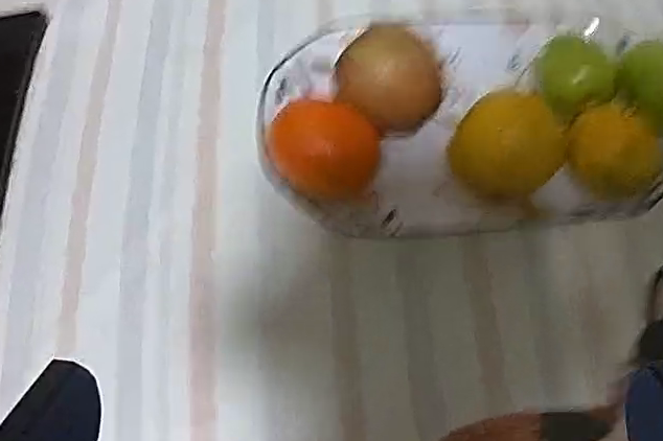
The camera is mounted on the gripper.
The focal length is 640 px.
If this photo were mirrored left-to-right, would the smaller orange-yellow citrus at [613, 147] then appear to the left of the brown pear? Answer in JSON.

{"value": "yes"}

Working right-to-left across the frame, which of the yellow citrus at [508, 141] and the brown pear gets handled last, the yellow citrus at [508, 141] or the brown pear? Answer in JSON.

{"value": "the brown pear"}

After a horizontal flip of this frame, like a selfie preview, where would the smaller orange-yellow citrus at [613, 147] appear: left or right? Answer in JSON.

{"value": "left"}

